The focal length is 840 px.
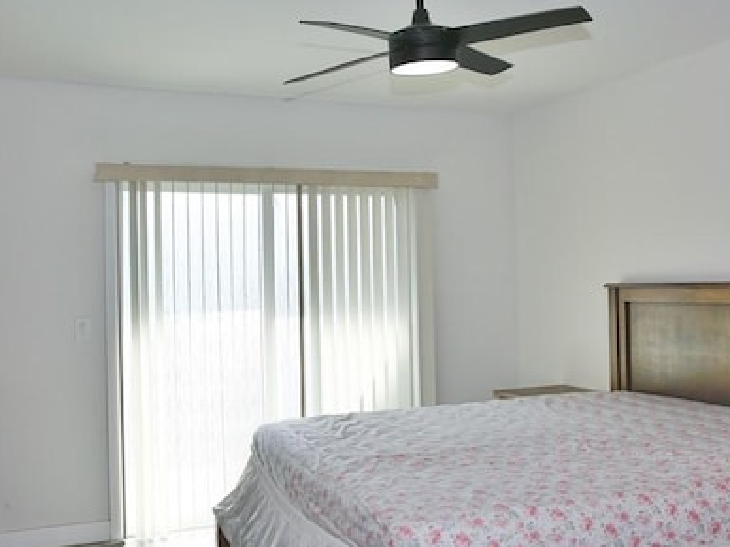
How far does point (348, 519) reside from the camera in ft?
7.52

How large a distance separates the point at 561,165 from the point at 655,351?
138cm

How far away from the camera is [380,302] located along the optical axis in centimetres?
500

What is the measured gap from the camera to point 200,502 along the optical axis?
4658mm

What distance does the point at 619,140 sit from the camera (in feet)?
14.5

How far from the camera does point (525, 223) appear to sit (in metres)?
5.33

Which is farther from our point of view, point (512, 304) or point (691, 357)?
point (512, 304)

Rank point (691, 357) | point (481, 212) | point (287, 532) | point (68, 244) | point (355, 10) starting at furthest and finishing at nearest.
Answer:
point (481, 212), point (68, 244), point (691, 357), point (355, 10), point (287, 532)

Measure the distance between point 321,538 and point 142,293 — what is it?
8.03 feet

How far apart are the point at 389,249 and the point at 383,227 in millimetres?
140

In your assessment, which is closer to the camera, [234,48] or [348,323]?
[234,48]

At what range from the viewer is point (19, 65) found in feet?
13.6

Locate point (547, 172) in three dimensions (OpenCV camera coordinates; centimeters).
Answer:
(112, -62, 506)

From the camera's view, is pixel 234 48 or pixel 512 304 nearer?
pixel 234 48

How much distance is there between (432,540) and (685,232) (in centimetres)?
252

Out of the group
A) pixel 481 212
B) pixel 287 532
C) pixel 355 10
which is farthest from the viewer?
pixel 481 212

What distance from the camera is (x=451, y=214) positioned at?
528 centimetres

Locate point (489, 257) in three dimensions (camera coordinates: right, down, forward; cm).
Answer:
(81, -10, 538)

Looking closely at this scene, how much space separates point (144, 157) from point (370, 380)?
1.78m

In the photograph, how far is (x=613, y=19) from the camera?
11.0 ft

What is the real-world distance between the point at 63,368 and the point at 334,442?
2.04 metres

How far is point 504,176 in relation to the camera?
213 inches

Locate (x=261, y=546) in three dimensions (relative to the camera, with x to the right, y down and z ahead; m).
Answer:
(-0.34, 0.92, 2.89)
